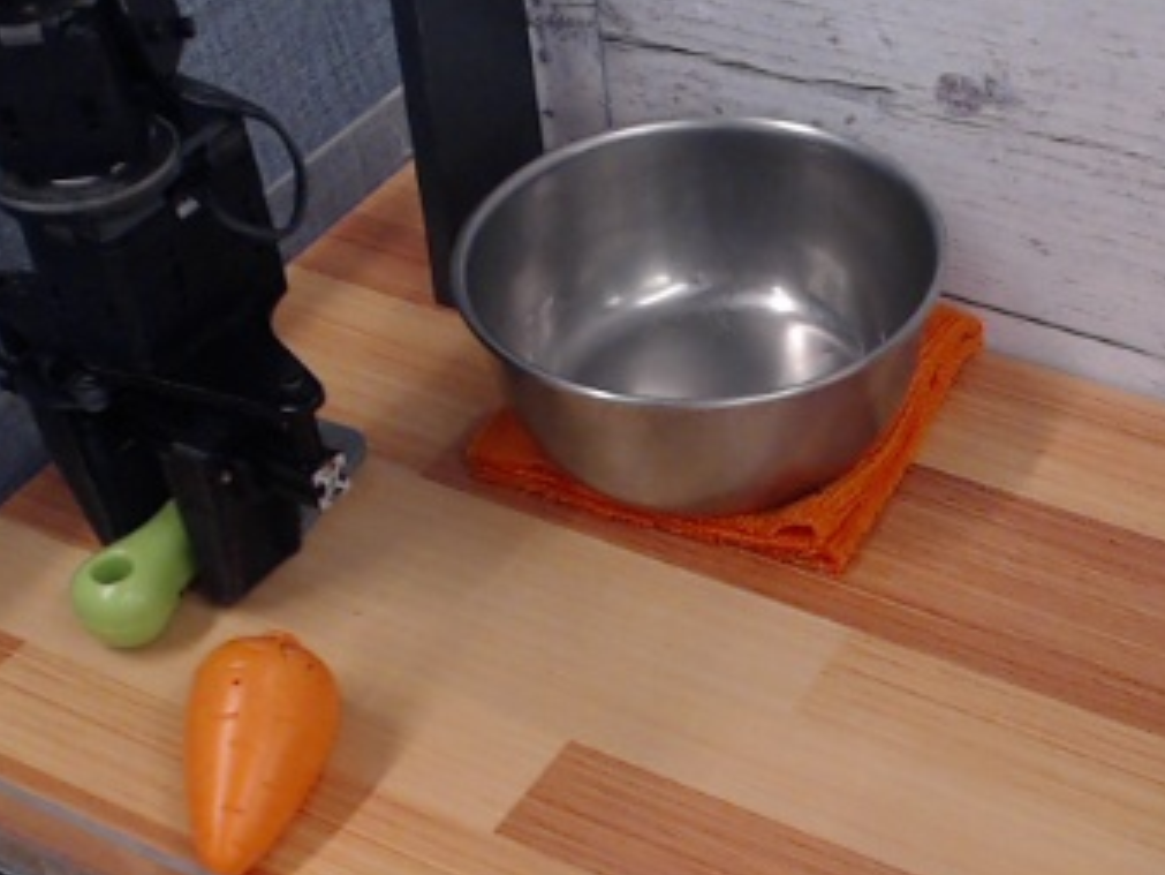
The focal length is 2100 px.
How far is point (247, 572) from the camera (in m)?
0.49
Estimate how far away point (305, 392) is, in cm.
45.3
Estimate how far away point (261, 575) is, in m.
0.50
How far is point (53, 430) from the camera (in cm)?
49.0
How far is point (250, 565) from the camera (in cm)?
48.9
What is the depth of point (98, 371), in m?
0.46
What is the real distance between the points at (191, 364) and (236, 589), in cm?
5.8
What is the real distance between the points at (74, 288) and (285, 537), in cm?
8.0
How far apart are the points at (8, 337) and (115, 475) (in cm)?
4.0
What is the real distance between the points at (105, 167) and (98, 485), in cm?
9.4
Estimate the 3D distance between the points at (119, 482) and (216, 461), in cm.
5.5
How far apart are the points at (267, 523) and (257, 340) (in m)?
0.05
